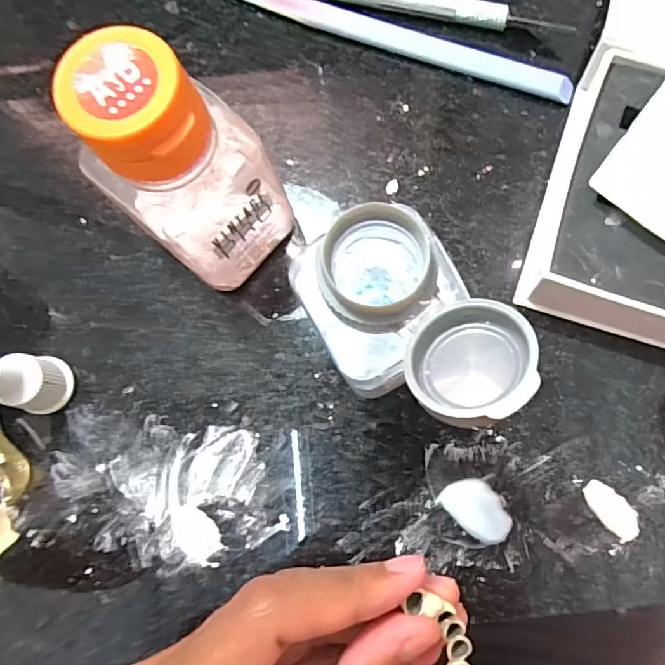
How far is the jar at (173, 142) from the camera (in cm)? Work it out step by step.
Edge pixels: (67, 48), (271, 254)
Physical size ≈ 8.5 cm
Size in the image = √((271 − 67)² + (254 − 48)²) = 290 px
Focal length ≈ 510 px
Depth = focal length × physical size ÷ size in the image = 510 × 8.5 ÷ 290 = 14.9 cm
